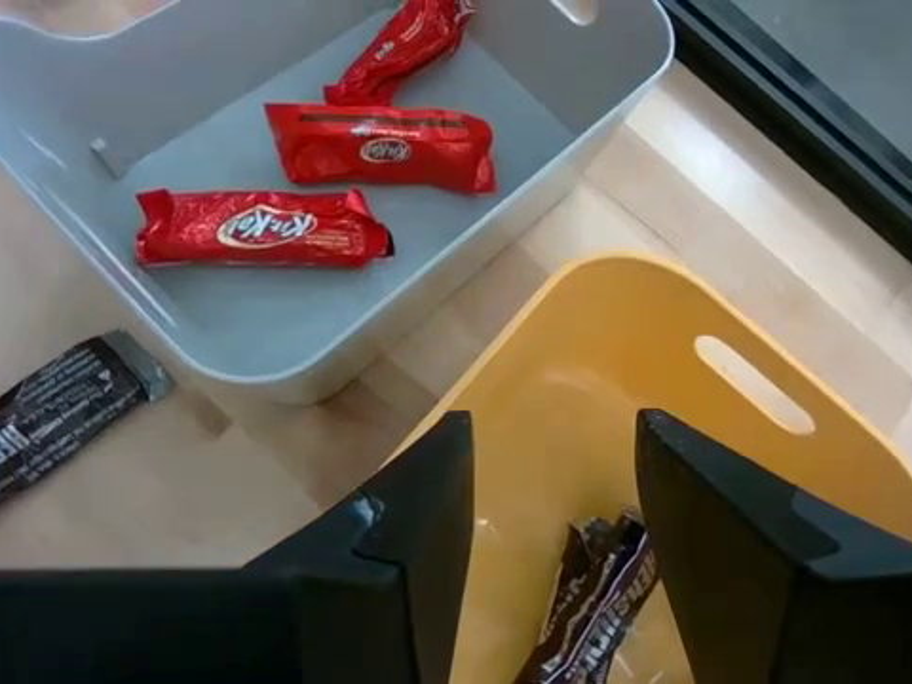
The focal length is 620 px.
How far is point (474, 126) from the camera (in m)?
0.253
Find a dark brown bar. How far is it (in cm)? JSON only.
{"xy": [595, 599], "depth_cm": 20.6}
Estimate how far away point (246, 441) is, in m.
0.226
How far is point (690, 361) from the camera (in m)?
0.213
